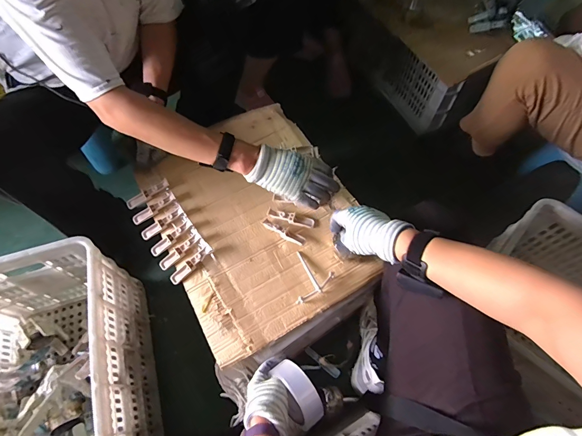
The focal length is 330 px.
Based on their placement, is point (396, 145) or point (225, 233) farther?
point (396, 145)

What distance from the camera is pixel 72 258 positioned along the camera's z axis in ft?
2.448

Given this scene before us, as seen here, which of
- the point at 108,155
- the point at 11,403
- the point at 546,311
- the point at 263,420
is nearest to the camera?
the point at 546,311

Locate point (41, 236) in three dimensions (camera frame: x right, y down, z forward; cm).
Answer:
(-82.7, 6.2, 110.2)

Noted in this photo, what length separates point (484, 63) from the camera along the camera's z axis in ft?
2.974

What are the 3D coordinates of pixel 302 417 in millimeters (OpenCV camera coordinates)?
(17, 305, 507)

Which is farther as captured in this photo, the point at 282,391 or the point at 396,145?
the point at 396,145

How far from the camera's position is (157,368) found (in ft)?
2.781

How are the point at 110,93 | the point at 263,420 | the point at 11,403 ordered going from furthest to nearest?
1. the point at 11,403
2. the point at 110,93
3. the point at 263,420

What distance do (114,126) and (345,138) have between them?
0.821 metres

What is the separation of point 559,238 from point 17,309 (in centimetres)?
132.3

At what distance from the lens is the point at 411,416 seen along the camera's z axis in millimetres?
469

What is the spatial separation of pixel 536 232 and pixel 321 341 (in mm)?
587

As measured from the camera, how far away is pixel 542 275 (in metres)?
0.361

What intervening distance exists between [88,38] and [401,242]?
57.8 cm

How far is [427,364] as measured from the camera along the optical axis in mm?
525

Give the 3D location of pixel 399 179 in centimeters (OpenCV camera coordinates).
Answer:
(38.5, -13.6, 117.8)

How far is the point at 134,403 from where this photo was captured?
0.706 m

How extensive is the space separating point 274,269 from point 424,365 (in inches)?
12.00

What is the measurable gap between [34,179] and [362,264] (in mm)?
658

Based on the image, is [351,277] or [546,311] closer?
[546,311]

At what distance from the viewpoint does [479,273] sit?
15.92 inches

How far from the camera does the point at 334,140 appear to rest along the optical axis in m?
1.222
